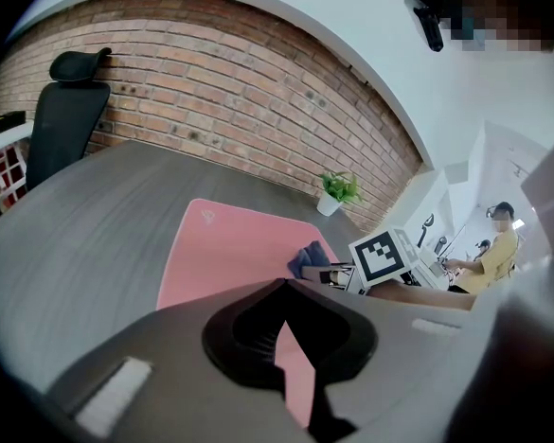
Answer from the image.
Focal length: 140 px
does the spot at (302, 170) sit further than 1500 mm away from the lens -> no
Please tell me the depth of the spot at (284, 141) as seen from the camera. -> I'd say 593 mm.
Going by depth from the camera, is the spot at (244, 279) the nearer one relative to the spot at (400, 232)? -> no
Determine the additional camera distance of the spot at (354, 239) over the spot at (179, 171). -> by 176 mm
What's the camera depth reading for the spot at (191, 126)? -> I'd say 471 mm.
